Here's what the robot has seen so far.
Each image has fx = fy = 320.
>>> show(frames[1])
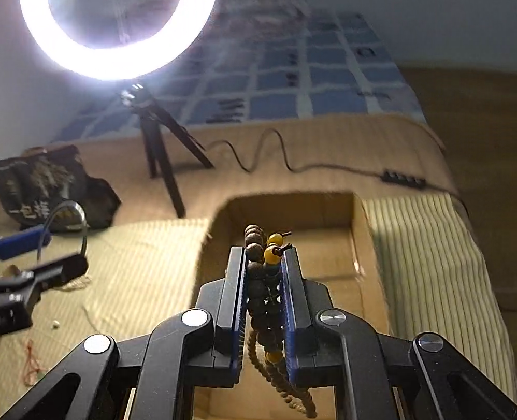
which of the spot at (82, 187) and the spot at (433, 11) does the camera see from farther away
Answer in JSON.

{"value": "spot at (433, 11)"}

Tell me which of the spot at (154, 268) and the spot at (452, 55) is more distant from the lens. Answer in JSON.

{"value": "spot at (452, 55)"}

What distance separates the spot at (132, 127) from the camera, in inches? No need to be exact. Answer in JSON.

{"value_in": 29}

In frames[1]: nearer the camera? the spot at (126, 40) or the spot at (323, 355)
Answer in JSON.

{"value": "spot at (323, 355)"}

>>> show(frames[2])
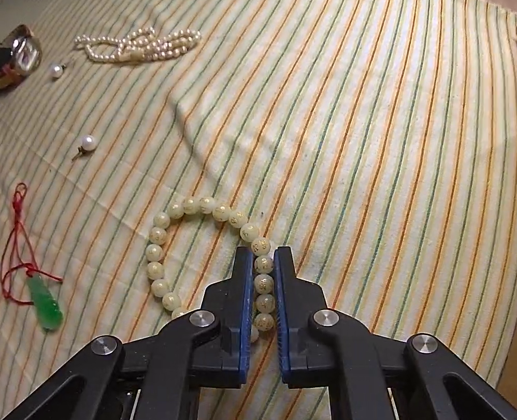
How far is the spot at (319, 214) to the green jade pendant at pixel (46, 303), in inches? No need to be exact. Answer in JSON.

{"value_in": 6}

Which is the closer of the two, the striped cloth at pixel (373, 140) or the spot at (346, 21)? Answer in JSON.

{"value": "striped cloth at pixel (373, 140)"}

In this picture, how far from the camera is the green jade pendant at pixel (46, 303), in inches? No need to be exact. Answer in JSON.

{"value_in": 5}

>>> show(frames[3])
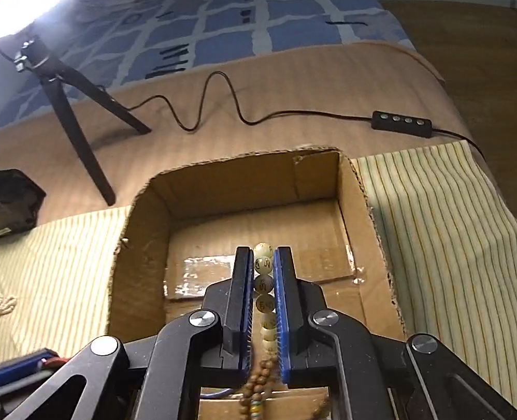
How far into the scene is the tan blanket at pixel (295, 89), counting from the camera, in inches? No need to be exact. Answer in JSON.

{"value_in": 15}

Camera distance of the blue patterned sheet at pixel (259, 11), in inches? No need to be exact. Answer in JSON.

{"value_in": 24}

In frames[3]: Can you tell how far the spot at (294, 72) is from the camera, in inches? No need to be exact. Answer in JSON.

{"value_in": 16}

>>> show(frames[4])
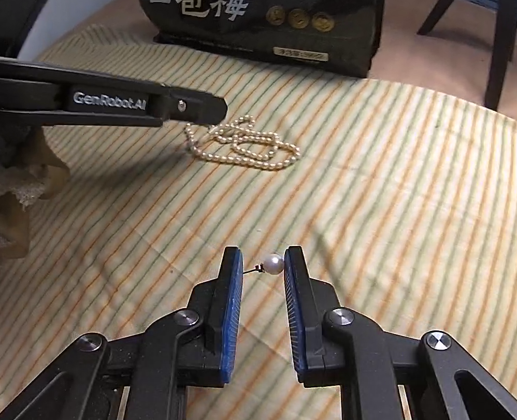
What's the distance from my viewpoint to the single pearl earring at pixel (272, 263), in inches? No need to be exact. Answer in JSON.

{"value_in": 5}

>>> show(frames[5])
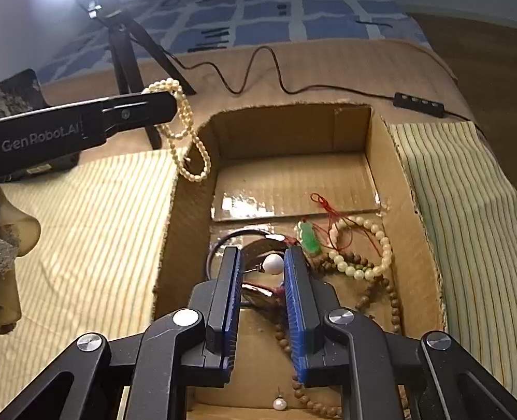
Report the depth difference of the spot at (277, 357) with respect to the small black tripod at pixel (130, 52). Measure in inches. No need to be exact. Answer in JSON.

{"value_in": -4}

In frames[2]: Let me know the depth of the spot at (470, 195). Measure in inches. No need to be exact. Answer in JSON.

{"value_in": 5}

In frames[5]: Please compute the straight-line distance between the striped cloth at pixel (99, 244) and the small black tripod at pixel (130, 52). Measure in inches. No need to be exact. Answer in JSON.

{"value_in": 9}

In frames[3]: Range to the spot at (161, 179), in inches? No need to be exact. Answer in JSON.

{"value_in": 10}

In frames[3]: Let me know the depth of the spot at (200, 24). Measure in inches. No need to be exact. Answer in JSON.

{"value_in": 24}

